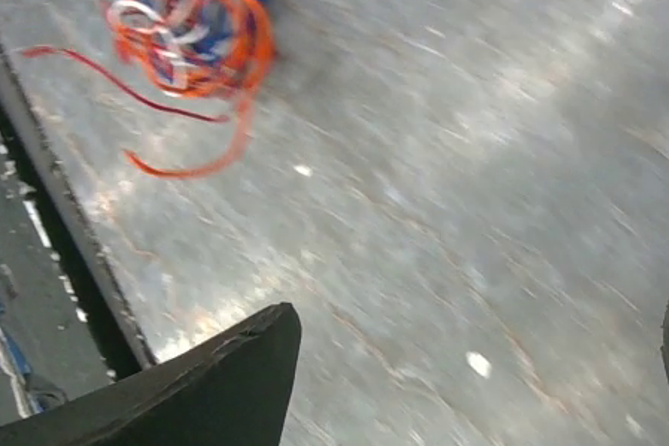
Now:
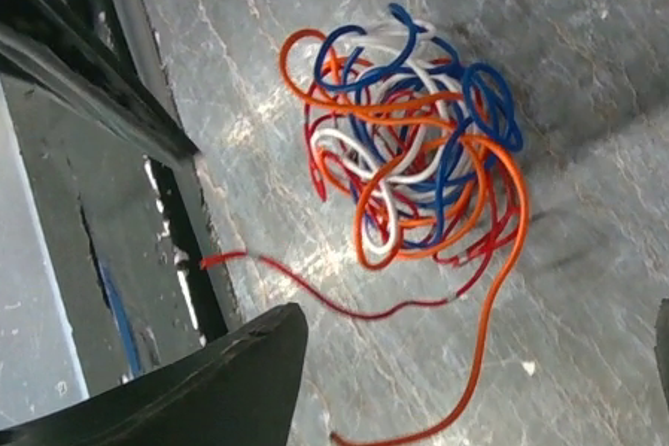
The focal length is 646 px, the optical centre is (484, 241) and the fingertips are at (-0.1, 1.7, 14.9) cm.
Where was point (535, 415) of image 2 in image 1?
[313, 205]
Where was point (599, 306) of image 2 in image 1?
[338, 106]
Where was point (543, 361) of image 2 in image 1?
[311, 162]
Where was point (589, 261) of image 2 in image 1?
[326, 75]
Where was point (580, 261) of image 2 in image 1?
[321, 77]
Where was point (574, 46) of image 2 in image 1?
out of view
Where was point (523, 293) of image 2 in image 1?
[288, 115]
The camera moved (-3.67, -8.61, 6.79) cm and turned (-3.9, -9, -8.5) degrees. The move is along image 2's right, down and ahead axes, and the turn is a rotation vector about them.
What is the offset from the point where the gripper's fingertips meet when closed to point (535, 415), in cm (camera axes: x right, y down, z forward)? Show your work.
In image 1: (313, 205)
Lens distortion: small
Without the rotation = (313, 205) rotated by (3.9, 9, 8.5) degrees = (427, 145)
Shift in y = 145 - 415 = -270 px
Pixels from centre = 145 - 241 = -96 px
Depth = (focal length * move down - pixels from centre * move ahead) / shift = (646 * (-8.61) - (-96) * 6.79) / (-270) = (-5562.06 - (-651.84)) / (-270) = -4910.22 / (-270) = 18.2 cm
Right of the camera = (x - centre x) * depth / focal length = (535 - 484) * 18.2 / 646 = 1.4 cm
Down from the camera = (y - centre y) * depth / focal length = (415 - 241) * 18.2 / 646 = 4.9 cm
From the fingertips = (right, down, depth) - fingertips = (1.4, 4.9, 18.2) - (-0.1, 1.7, 14.9) = (1.5, 3.2, 3.3) cm
Is that point where the fingertips would close? no
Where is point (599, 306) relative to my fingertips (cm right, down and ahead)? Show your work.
In image 1: (338, 106)
Lens distortion: small
Without the rotation = (338, 106) rotated by (3.9, 9, 8.5) degrees = (464, 50)
Shift in y = 50 - 306 = -256 px
Pixels from centre = 50 - 241 = -191 px
Depth = (focal length * move down - pixels from centre * move ahead) / shift = (646 * (-8.61) - (-191) * 6.79) / (-256) = (-5562.06 - (-1296.89)) / (-256) = -4265.17 / (-256) = 16.7 cm
Right of the camera = (x - centre x) * depth / focal length = (599 - 484) * 16.7 / 646 = 3.0 cm
Down from the camera = (y - centre y) * depth / focal length = (306 - 241) * 16.7 / 646 = 1.7 cm
From the fingertips = (right, down, depth) - fingertips = (3.0, 1.7, 16.7) - (-0.1, 1.7, 14.9) = (3.1, 0.0, 1.8) cm
Is that point where the fingertips would close? maybe
